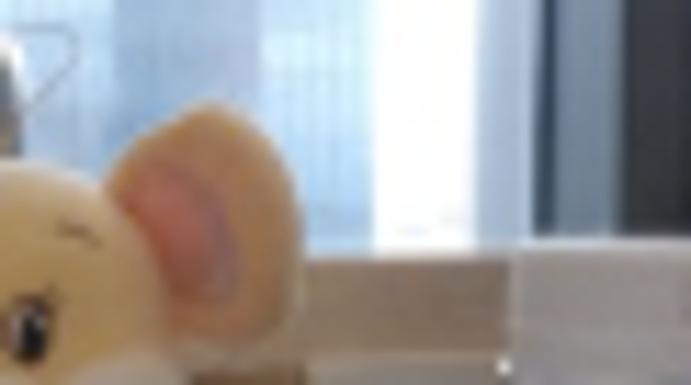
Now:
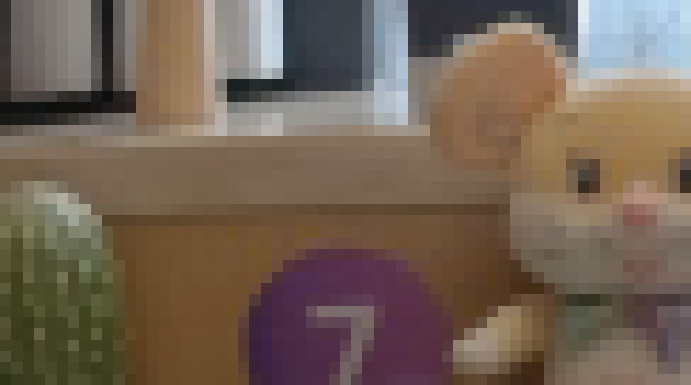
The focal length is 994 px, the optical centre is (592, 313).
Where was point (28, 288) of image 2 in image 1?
out of view
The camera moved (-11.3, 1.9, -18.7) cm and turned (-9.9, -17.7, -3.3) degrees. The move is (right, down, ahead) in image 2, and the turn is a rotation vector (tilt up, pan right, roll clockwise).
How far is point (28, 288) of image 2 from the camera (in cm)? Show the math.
Match in image 1: out of view, so can't triangulate
Estimated depth ≈ 42.7 cm
